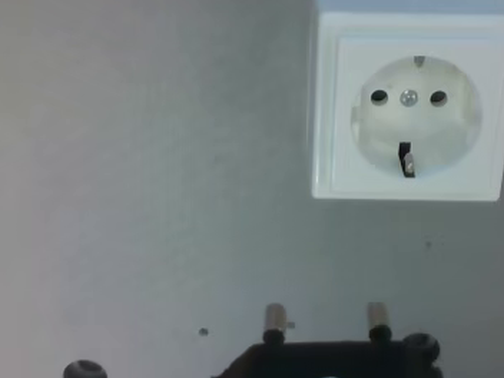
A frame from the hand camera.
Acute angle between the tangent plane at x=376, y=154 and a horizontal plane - 59 degrees
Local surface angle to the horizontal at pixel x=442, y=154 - 56 degrees
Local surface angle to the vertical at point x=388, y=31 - 83 degrees
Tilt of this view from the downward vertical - 26 degrees
